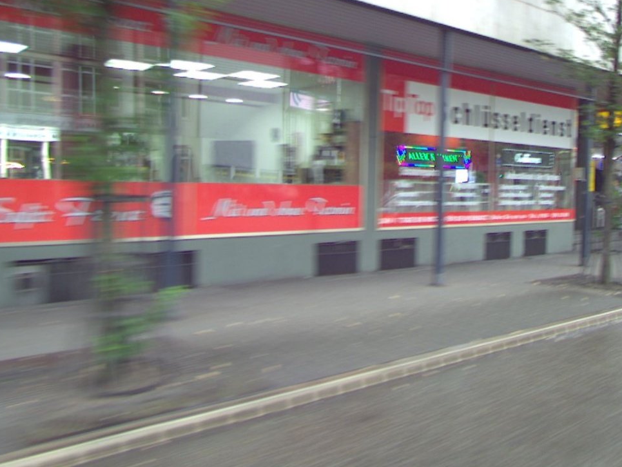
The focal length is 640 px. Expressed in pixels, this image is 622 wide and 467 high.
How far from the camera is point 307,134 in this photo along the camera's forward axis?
11.7m

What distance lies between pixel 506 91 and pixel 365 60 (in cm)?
396

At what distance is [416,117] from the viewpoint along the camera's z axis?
36.9 feet

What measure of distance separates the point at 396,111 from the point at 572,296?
13.6ft

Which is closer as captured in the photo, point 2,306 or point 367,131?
point 2,306

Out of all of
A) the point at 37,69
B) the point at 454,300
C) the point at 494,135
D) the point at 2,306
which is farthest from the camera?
the point at 494,135

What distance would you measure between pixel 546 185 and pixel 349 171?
5928mm

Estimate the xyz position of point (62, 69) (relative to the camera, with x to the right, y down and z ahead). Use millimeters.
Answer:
(-3358, -2132, 8666)

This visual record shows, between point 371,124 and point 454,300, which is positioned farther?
point 371,124

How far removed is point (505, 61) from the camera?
39.5 feet

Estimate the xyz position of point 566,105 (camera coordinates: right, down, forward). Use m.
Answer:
(5.87, -2.82, 14.36)

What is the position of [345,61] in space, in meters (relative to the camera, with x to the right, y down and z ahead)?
(0.55, -2.65, 10.11)

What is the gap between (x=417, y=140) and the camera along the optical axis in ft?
41.6

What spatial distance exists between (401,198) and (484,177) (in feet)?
10.3

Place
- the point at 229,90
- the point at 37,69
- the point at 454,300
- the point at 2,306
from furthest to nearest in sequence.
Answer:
the point at 229,90
the point at 37,69
the point at 454,300
the point at 2,306

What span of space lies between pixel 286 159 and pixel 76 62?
4.67m

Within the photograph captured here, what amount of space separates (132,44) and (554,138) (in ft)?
31.9

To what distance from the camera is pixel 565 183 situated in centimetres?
1708

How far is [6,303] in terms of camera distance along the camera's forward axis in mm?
7285

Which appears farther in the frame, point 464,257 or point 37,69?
point 464,257

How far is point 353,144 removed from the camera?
10411 mm

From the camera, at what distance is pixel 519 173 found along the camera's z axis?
1334 cm

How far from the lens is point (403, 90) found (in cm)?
1098
